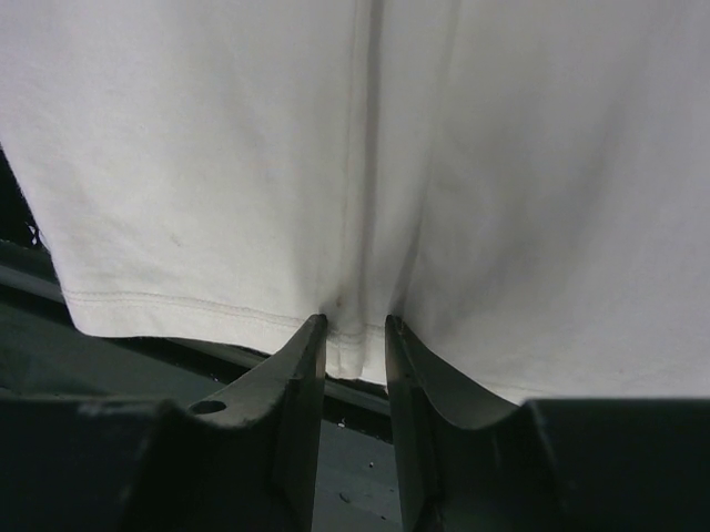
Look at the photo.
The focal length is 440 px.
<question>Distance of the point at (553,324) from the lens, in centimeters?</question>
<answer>13</answer>
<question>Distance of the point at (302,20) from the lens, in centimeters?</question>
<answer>10</answer>
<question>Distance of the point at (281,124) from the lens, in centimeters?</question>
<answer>12</answer>
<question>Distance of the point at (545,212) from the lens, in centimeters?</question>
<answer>11</answer>
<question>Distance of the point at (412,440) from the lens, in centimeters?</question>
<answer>8</answer>
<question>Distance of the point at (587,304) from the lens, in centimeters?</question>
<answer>12</answer>
